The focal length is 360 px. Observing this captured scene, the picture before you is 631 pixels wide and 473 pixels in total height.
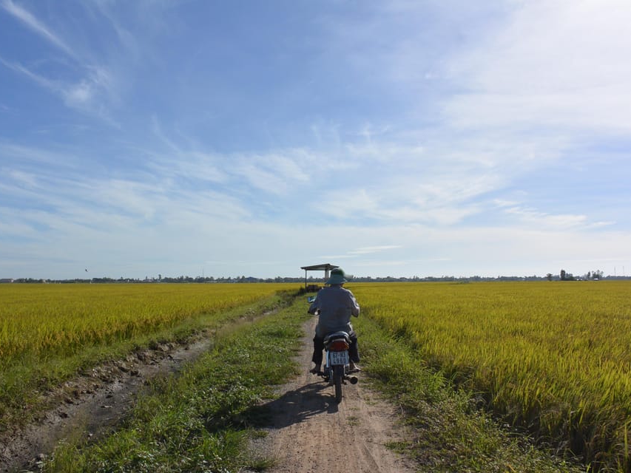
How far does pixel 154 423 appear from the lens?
4.39 m

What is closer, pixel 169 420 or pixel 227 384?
pixel 169 420

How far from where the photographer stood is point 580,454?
3.69m

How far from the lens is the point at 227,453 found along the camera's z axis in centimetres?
368

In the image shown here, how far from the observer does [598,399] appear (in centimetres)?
418

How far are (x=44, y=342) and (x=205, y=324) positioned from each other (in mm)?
6174

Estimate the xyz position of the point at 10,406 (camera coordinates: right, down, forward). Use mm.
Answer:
(-4515, 2527, 5306)

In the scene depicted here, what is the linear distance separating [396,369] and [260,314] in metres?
14.1

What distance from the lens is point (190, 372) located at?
7.15 m

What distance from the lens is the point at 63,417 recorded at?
5836mm

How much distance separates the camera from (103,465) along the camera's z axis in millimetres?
3554

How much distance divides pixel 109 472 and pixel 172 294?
2627cm

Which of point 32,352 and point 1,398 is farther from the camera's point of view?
point 32,352

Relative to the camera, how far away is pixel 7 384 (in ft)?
18.4

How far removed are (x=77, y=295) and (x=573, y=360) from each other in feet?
95.7

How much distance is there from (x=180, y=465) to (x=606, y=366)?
6264 mm

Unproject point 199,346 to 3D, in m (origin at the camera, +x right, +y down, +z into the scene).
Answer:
(-3.67, 3.49, 11.40)

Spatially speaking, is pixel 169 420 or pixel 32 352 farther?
pixel 32 352

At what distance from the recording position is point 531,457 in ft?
11.5

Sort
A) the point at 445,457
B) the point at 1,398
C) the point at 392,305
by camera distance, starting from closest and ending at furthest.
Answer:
the point at 445,457
the point at 1,398
the point at 392,305

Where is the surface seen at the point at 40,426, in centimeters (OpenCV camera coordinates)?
(-412, 286, 537)

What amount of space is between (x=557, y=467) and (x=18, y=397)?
7089mm

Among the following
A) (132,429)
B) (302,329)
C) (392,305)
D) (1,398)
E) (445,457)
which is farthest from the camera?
(392,305)
